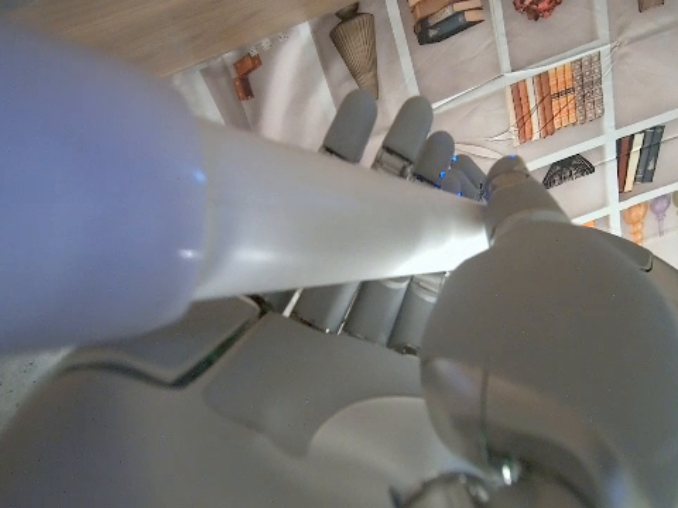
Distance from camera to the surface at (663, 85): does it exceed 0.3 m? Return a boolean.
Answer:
True
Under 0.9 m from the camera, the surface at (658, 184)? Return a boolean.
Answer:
True
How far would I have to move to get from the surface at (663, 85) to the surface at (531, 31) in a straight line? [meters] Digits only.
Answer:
0.286
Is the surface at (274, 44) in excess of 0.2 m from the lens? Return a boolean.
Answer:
True
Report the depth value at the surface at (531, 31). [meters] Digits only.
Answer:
0.520
